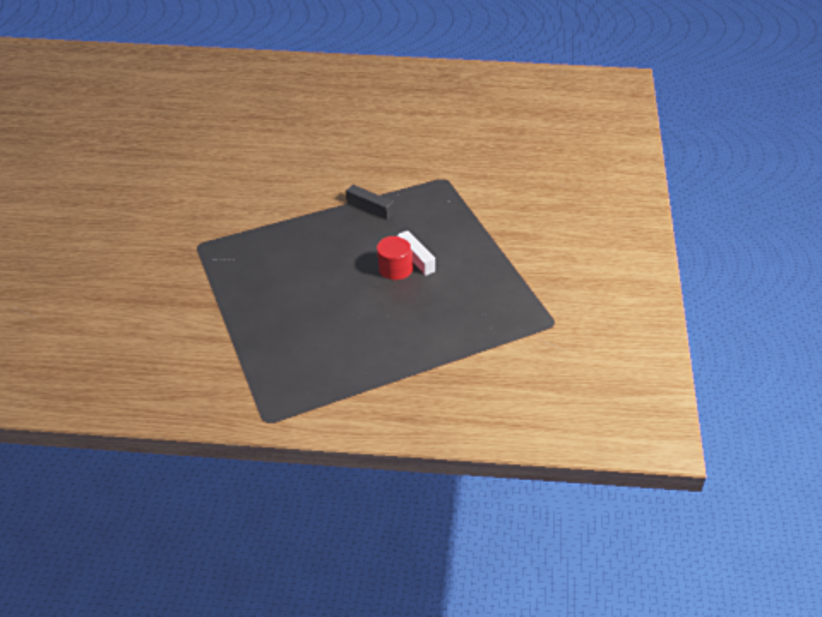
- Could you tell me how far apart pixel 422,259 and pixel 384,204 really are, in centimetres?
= 12.0
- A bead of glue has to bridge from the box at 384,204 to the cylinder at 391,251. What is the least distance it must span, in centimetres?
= 7.7
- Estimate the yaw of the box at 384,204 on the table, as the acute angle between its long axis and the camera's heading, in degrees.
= 52
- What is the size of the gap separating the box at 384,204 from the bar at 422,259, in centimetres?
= 5.6
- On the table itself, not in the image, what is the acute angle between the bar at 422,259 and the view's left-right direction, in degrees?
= 59
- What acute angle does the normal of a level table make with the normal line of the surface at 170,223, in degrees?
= 0
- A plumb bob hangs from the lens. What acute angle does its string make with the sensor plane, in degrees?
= 44
